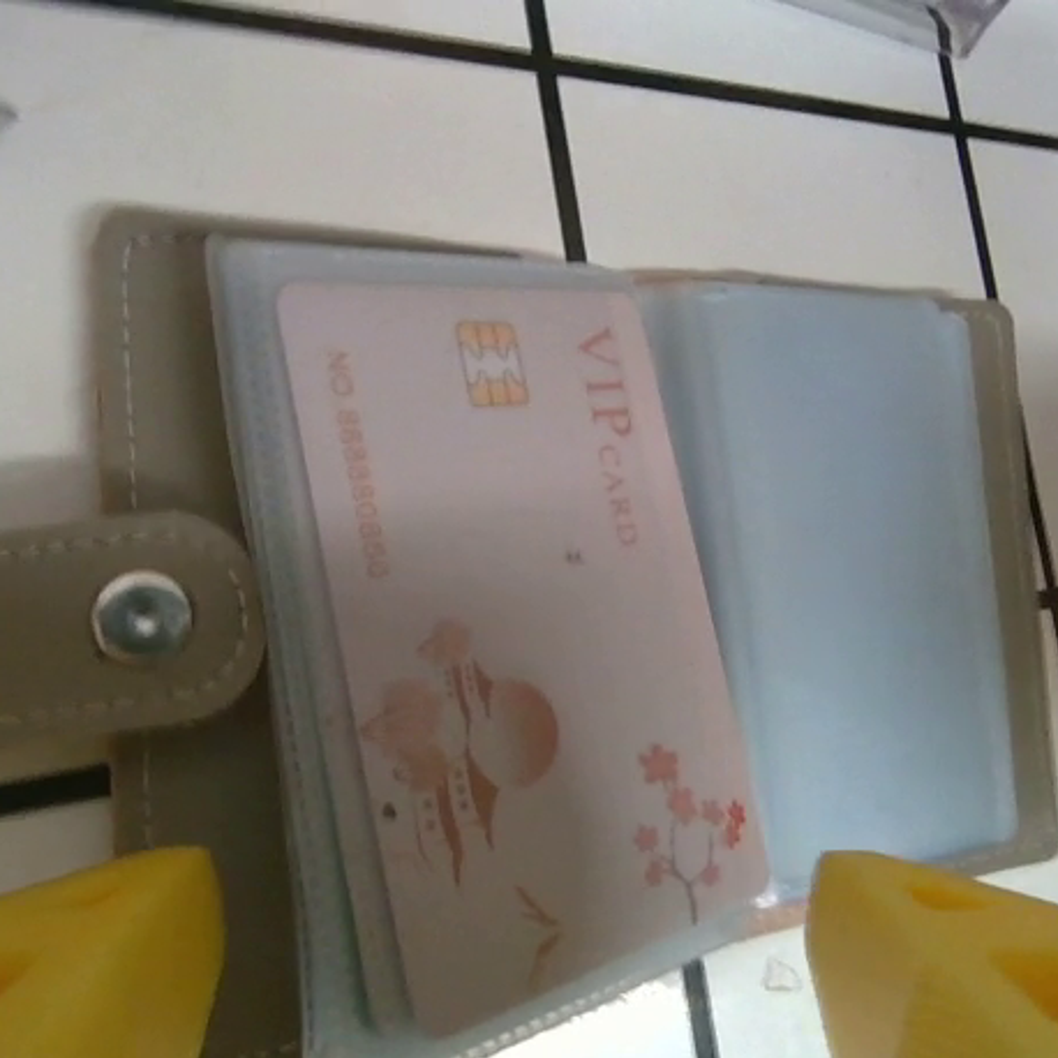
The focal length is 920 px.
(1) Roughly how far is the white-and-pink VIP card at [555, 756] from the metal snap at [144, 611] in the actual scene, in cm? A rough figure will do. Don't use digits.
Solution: five centimetres
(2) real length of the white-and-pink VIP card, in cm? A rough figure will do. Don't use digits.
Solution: nine centimetres
